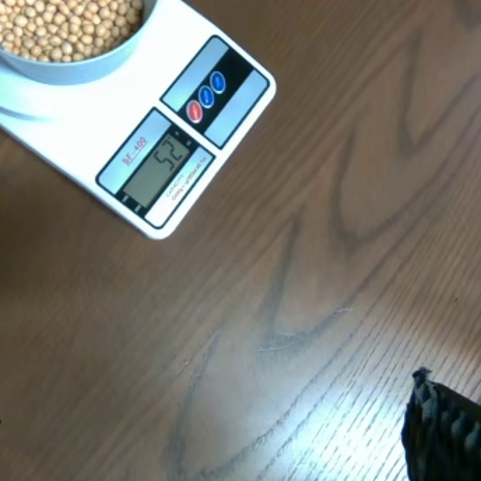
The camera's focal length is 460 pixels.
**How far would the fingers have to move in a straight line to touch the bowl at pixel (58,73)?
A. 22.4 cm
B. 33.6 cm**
A

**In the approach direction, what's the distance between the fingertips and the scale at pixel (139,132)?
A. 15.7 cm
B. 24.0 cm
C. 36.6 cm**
B

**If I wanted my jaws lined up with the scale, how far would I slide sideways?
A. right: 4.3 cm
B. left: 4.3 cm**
B

